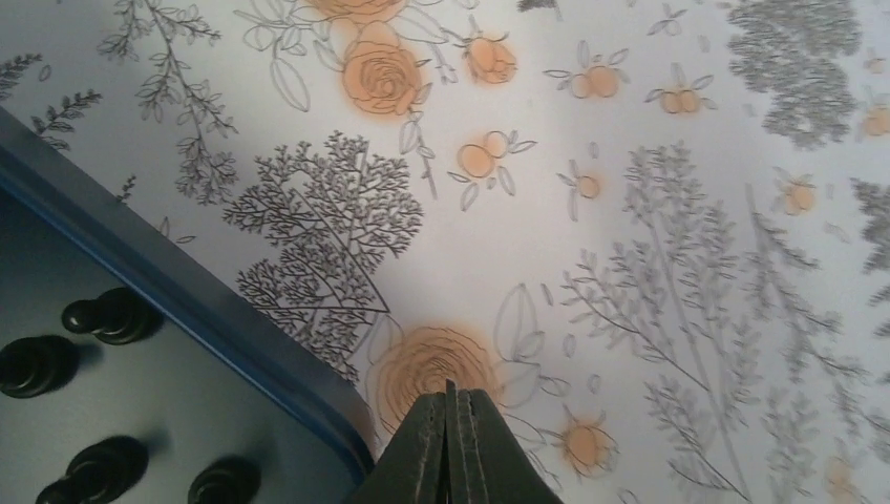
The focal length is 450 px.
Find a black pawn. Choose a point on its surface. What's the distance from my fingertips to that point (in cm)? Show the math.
Where the fingertips would meet: pixel (456, 416), depth ≈ 9.5 cm
Black pawn: pixel (38, 359), depth ≈ 10.9 cm
Forward = object depth - fingertip depth = 10.9 - 9.5 = 1.4 cm
Right of the fingertips ≈ -10.2 cm
Down from the fingertips ≈ -0.9 cm
Total distance = √(forward² + right² + down²) = √(1.4² + (-10.2)² + (-0.9)²) = 10.3 cm
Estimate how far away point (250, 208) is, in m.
0.140
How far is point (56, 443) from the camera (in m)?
0.115
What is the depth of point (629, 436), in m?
0.153
